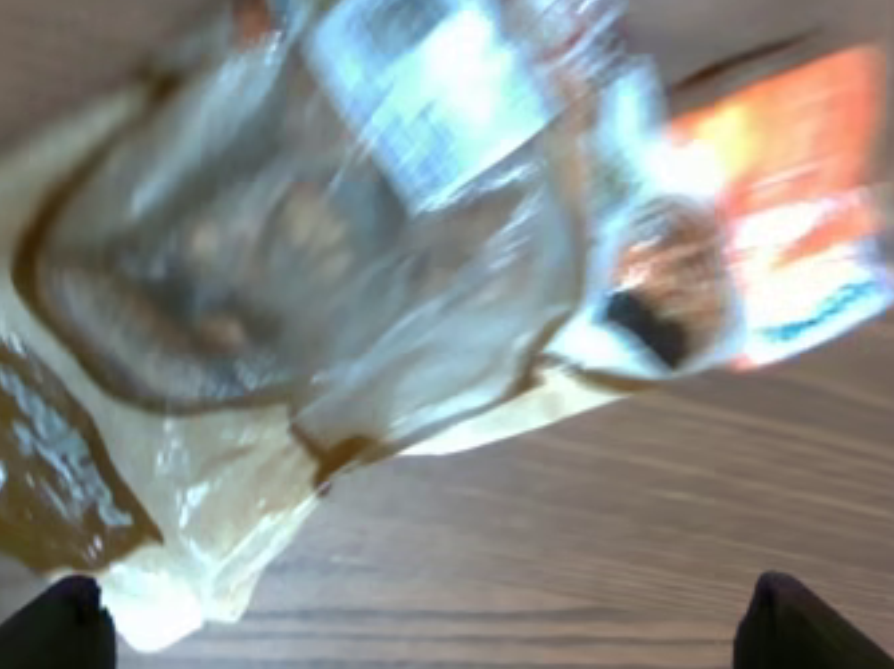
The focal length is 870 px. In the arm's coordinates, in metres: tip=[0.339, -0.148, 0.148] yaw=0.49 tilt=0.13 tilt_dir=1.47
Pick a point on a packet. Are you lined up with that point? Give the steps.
Packet: pixel (368, 242)
Where the gripper would land: (336, 284)
Gap right in the image ≈ 0.007 m
Gap up in the image ≈ 0.011 m
Image right, in the arm's axes = (cos(yaw), sin(yaw)) = (cos(0.49), sin(0.49)) = (0.882, 0.471)
Image up, in the arm's axes = (-sin(yaw), cos(yaw)) = (-0.471, 0.882)
Move = gap right × image right + gap up × image up = 0.007 × (0.882, 0.471) + 0.011 × (-0.471, 0.882) = (0.001, 0.013) m
Goal = tip + move = (0.339, -0.148) + (0.001, 0.013) = (0.340, -0.135) m
Length of the move = √(0.001² + 0.013²) = 0.013 m
Lined up (within 0.02 m)? 0.013 < 0.02, so yes
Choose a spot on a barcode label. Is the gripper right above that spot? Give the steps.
Barcode label: pixel (416, 62)
Where the gripper would land: (336, 284)
Gap right in the image ≈ 0.018 m
Gap up in the image ≈ 0.053 m
Image right, in the arm's axes = (cos(yaw), sin(yaw)) = (cos(0.49), sin(0.49)) = (0.882, 0.471)
Image up, in the arm's axes = (-sin(yaw), cos(yaw)) = (-0.471, 0.882)
Move = gap right × image right + gap up × image up = 0.018 × (0.882, 0.471) + 0.053 × (-0.471, 0.882) = (-0.009, 0.055) m
Goal = tip + move = (0.339, -0.148) + (-0.009, 0.055) = (0.330, -0.093) m
Length of the move = √((-0.009)² + 0.055²) = 0.056 m
Lined up (within 0.02 m)? 0.056 ≥ 0.02, so no
